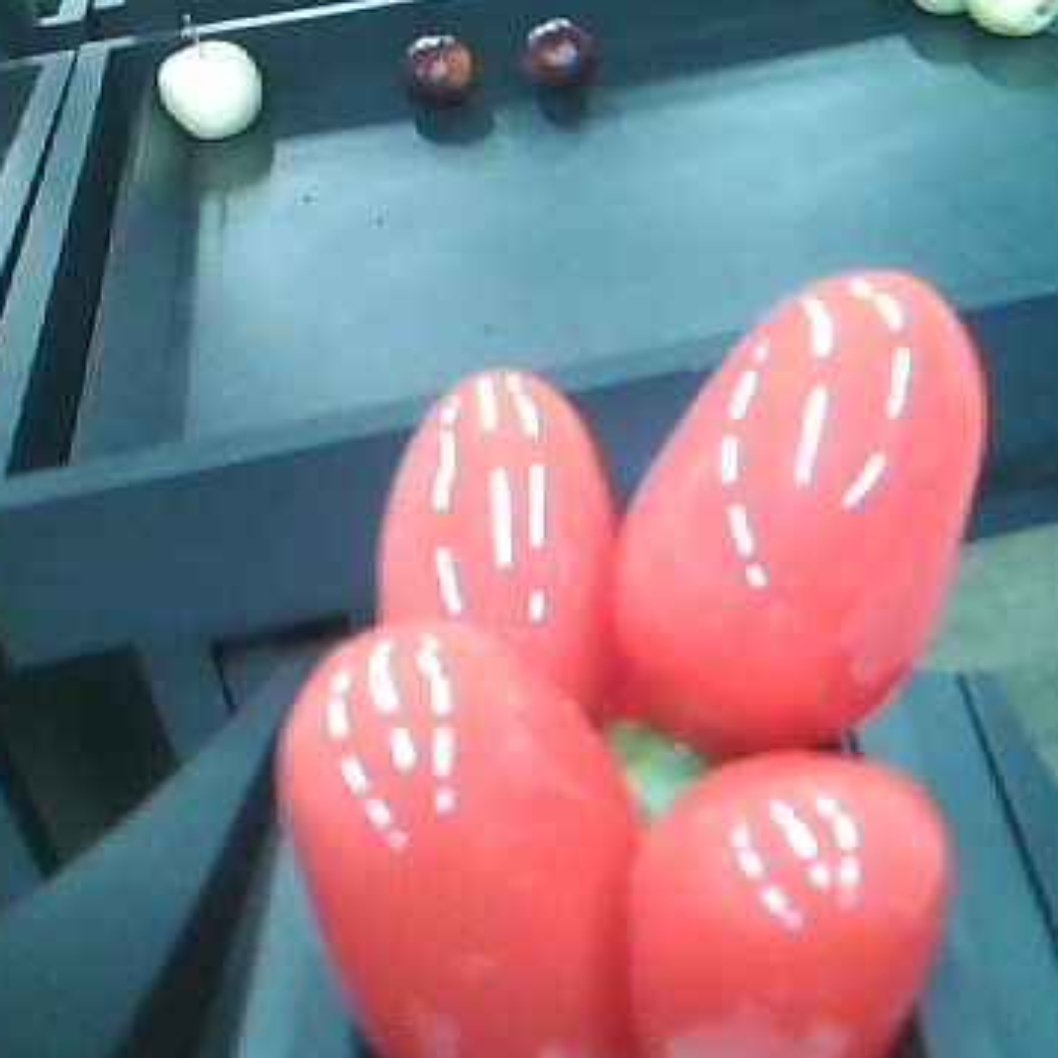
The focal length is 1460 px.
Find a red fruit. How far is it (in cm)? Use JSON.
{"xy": [797, 518], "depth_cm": 10.1}
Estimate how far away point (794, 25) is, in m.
1.38
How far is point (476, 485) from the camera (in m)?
0.12
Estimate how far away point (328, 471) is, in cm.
74.1
